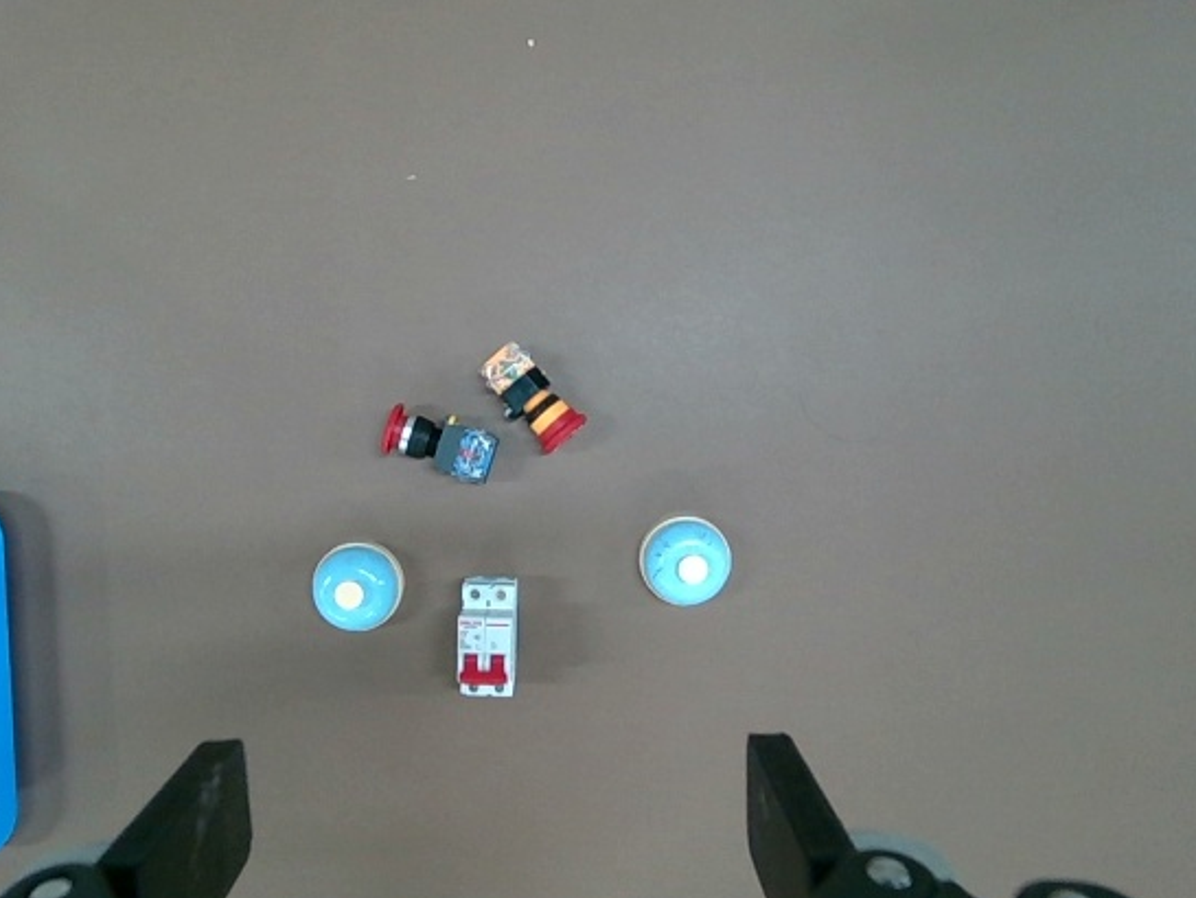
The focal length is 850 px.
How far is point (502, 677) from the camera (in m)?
0.553
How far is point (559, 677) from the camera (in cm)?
61.8
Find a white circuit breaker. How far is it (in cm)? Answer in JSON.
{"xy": [487, 638], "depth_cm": 55.3}
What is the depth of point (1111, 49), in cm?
59.2
